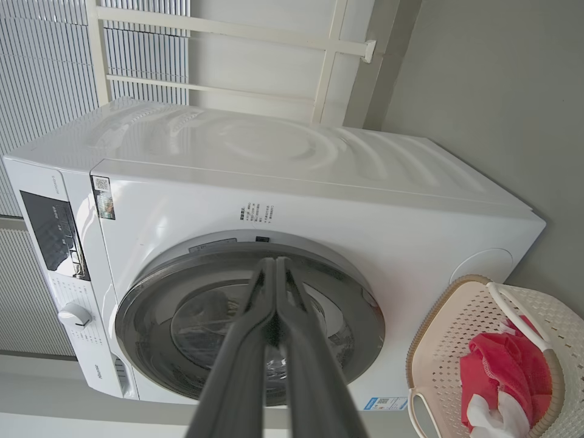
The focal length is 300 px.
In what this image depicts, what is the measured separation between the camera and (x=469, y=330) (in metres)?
0.502

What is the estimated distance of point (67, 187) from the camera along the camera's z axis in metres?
0.372

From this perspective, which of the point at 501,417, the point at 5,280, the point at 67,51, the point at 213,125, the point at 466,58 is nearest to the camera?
the point at 501,417

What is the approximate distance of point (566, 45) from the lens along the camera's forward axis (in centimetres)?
48.5

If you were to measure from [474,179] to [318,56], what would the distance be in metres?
0.772

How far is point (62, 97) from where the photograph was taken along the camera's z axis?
99.1 centimetres

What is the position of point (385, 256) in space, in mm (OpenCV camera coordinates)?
(138, 57, 469)

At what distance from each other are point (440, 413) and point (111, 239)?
1.936ft

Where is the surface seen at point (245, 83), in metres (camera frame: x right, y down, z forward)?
(-0.176, -0.500, 1.093)

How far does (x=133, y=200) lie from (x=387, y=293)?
420 millimetres

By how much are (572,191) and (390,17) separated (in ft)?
2.644

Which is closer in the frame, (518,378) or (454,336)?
(518,378)

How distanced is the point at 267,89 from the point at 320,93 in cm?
19.9

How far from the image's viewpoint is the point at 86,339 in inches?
21.38

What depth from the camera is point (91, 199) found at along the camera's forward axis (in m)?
0.381

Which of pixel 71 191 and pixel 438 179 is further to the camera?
pixel 438 179

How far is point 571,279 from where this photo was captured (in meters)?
0.449

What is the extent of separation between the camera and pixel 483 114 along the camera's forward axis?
26.06 inches

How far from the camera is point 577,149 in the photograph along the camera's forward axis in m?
0.464

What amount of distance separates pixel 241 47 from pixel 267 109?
229 millimetres

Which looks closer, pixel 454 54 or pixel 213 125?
pixel 213 125

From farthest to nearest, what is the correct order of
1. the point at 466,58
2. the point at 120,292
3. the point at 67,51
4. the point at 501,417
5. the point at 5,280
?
the point at 5,280, the point at 67,51, the point at 466,58, the point at 120,292, the point at 501,417

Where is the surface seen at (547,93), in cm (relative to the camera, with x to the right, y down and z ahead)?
(42.0, -20.8, 51.9)
